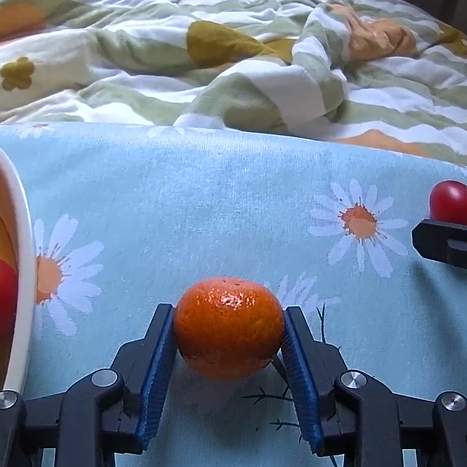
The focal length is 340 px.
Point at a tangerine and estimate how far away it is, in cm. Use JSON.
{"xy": [228, 328], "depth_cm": 9.9}
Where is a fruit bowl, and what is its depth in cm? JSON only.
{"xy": [24, 243], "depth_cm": 10.5}
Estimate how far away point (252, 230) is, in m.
0.157
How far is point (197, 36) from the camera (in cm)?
49.2
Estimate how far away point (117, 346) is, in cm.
12.5
